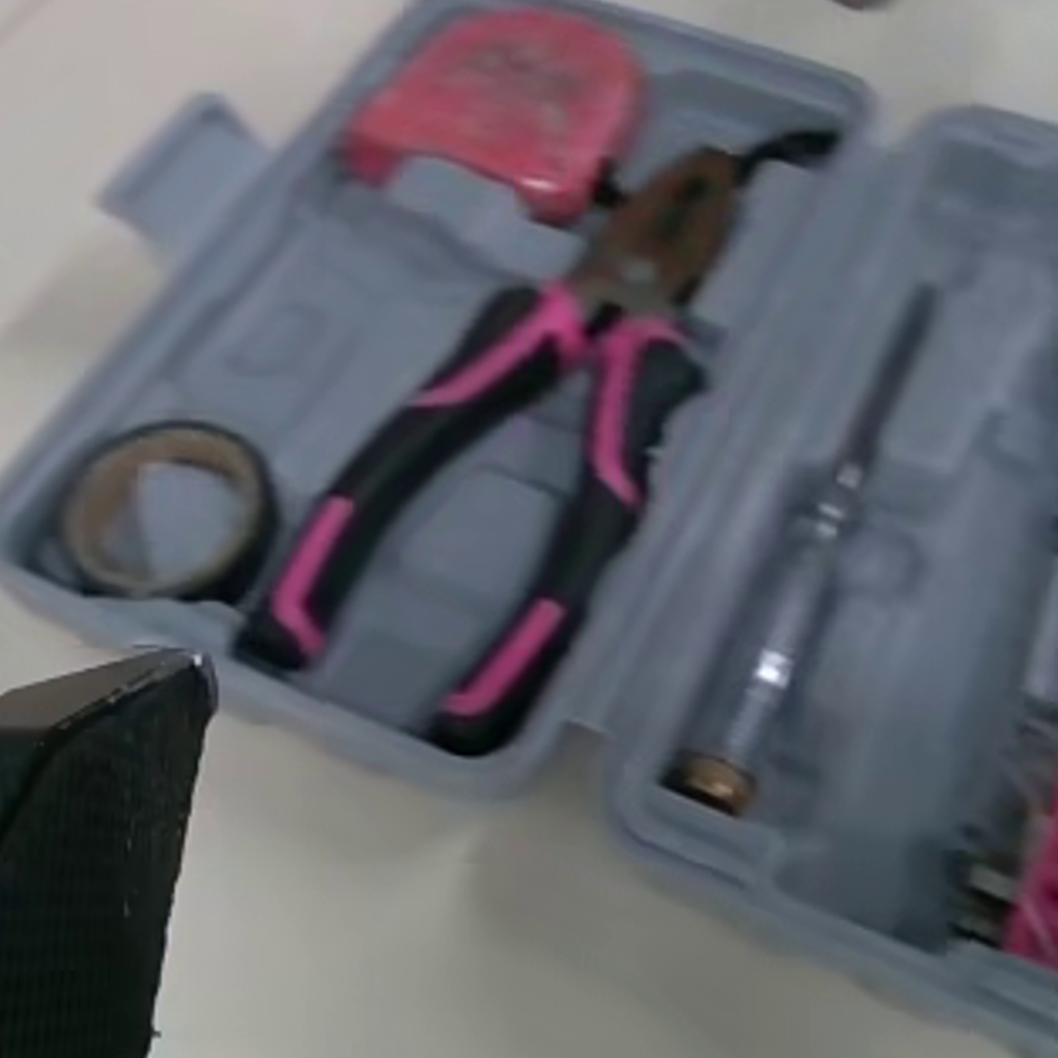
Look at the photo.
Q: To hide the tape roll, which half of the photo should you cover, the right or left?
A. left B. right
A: A.
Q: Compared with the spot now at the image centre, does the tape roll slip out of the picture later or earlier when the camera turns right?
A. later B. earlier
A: B.
